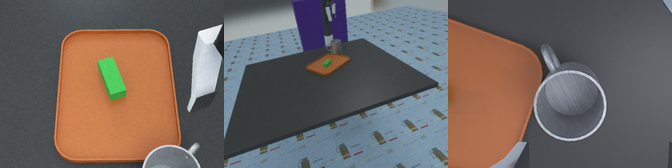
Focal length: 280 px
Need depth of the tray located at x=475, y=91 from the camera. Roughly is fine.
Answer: The tray located at x=475, y=91 sits about 0.44 m away.
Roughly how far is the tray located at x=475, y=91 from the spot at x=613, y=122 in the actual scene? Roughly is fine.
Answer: Best guess: 0.22 m.
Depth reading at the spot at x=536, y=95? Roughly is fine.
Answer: It's 0.33 m away.
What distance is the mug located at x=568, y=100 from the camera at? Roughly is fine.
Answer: Depth: 0.43 m.
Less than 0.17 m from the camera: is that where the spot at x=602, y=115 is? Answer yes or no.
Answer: no
